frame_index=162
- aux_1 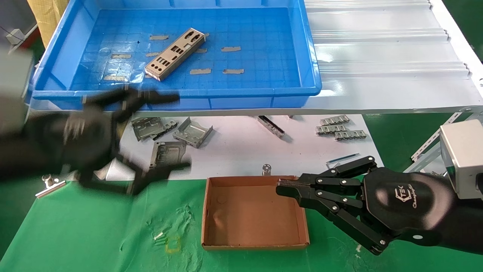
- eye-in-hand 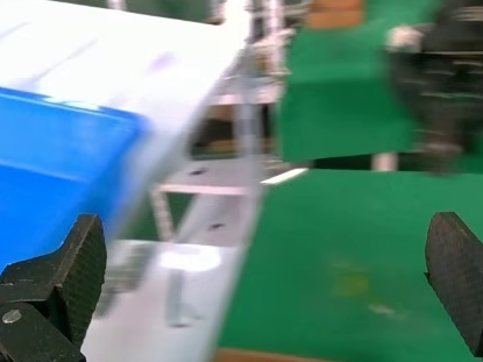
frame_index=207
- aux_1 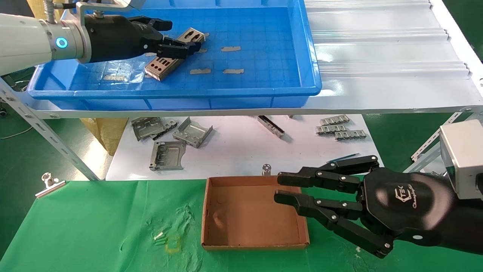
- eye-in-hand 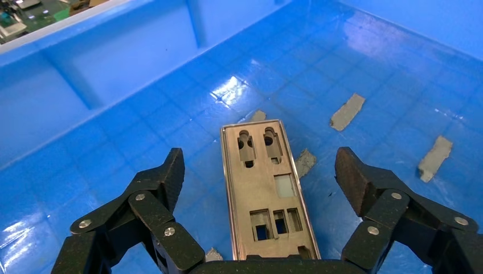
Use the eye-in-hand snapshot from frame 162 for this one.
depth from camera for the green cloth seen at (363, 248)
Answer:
Around 70.5 cm.
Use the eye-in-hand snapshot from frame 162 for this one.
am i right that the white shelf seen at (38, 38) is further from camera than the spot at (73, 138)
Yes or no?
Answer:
Yes
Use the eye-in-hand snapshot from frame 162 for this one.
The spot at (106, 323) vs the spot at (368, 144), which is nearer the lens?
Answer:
The spot at (106, 323).
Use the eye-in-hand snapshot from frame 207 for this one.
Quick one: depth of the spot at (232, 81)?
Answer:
Roughly 33.7 cm.
